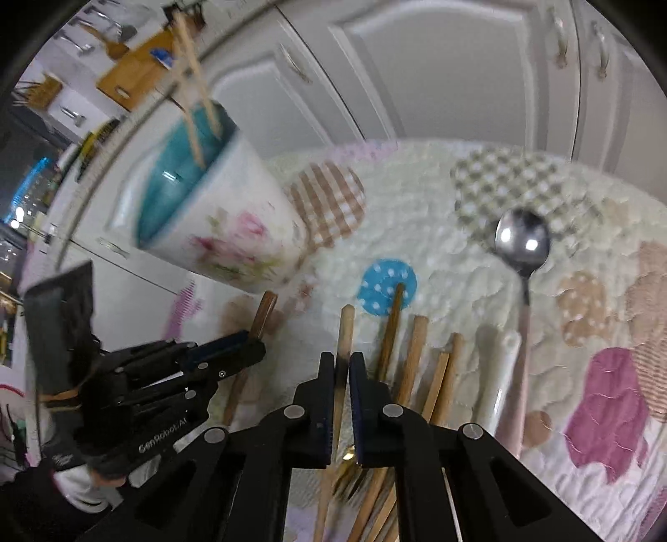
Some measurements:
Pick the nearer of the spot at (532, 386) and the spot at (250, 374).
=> The spot at (532, 386)
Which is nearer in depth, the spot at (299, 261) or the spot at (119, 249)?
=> The spot at (299, 261)
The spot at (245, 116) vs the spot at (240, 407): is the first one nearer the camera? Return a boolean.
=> False
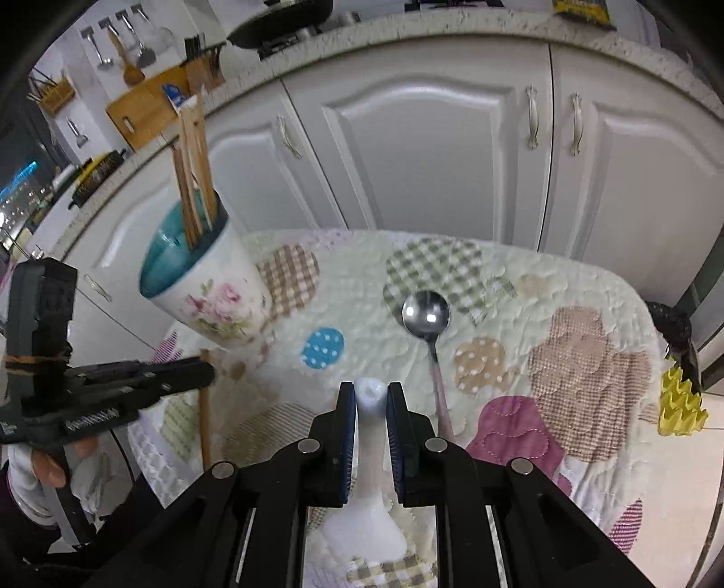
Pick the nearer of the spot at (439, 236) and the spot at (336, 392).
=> The spot at (336, 392)
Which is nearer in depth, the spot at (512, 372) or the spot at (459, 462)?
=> The spot at (459, 462)
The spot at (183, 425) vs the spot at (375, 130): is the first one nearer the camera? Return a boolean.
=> True
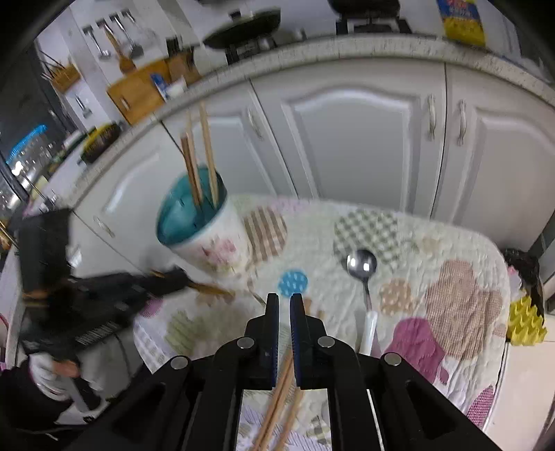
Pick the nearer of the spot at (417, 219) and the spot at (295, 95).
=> The spot at (417, 219)
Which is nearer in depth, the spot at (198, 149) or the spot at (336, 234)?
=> The spot at (336, 234)
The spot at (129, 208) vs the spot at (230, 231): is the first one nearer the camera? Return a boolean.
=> False
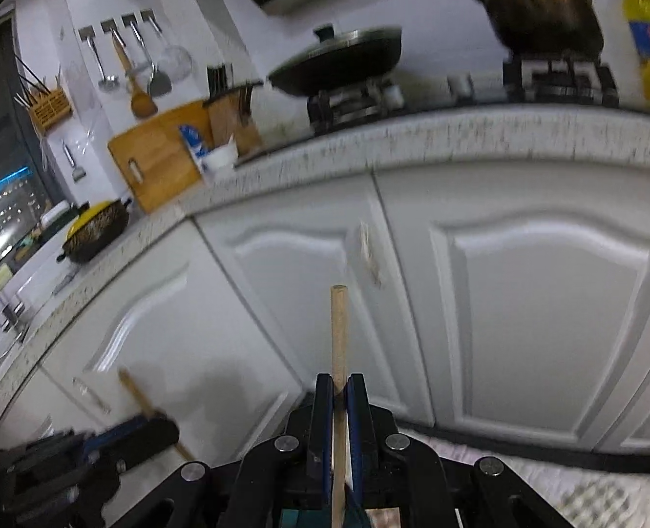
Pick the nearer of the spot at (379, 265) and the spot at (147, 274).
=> The spot at (379, 265)
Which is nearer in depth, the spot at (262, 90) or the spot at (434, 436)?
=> The spot at (434, 436)
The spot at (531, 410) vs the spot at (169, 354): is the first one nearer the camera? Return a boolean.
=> True
